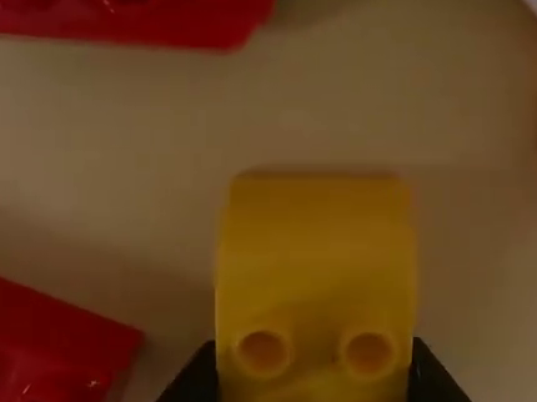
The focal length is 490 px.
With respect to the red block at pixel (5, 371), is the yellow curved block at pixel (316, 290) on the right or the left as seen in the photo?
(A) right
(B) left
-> (A)
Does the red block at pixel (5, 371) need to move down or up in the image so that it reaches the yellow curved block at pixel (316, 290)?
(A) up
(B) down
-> (A)
